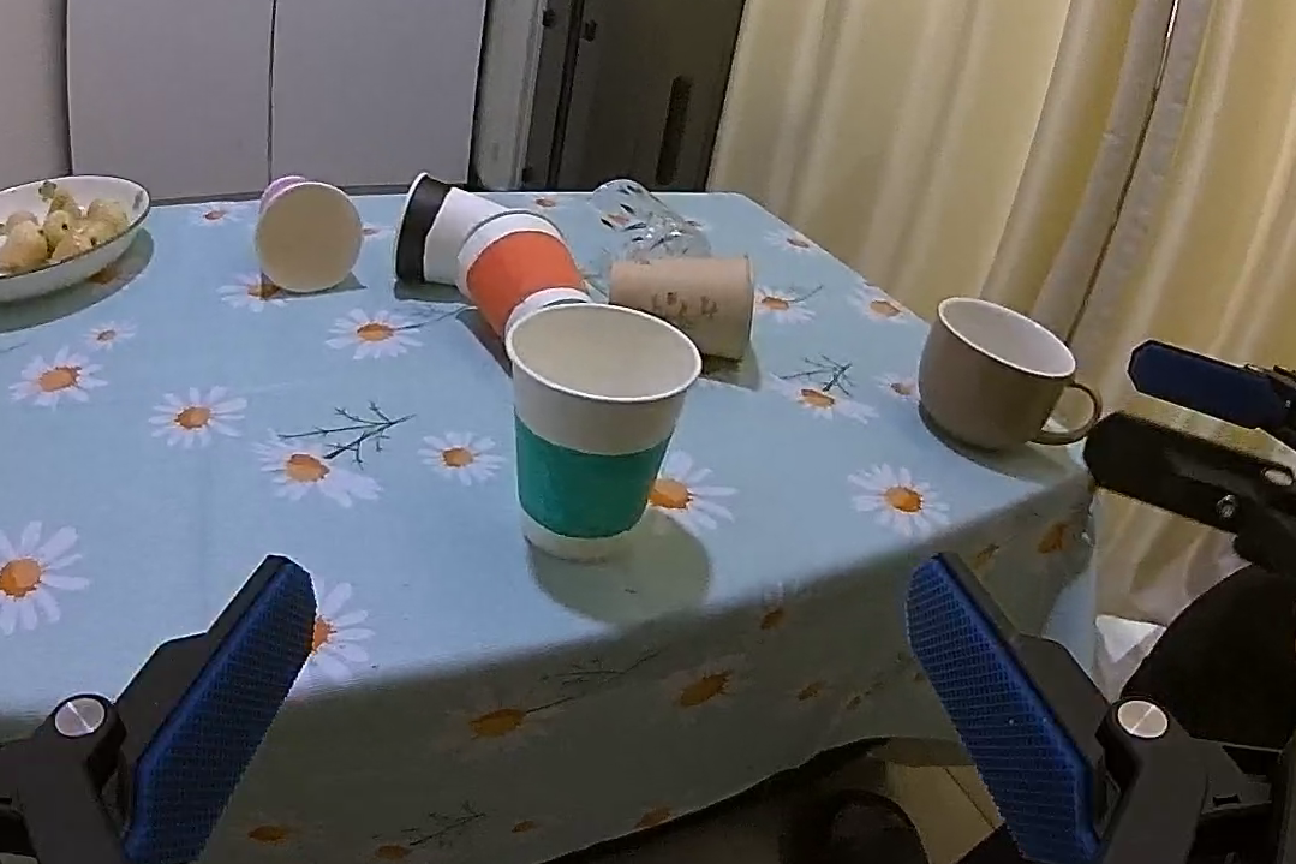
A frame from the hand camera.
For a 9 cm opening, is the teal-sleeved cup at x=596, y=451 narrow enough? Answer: Yes.
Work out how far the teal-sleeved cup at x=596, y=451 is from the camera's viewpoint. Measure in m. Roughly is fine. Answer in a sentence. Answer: The distance from the camera to the teal-sleeved cup at x=596, y=451 is 0.27 m.
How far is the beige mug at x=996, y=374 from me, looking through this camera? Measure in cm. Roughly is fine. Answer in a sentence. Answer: The beige mug at x=996, y=374 sits 40 cm from the camera.
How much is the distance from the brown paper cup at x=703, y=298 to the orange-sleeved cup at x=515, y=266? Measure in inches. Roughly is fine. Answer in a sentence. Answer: The distance of the brown paper cup at x=703, y=298 from the orange-sleeved cup at x=515, y=266 is about 4 in.
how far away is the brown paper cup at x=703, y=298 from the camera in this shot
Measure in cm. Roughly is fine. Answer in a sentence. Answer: The depth of the brown paper cup at x=703, y=298 is 45 cm.
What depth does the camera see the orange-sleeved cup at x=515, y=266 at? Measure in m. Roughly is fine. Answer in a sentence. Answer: The orange-sleeved cup at x=515, y=266 is at a depth of 0.43 m.
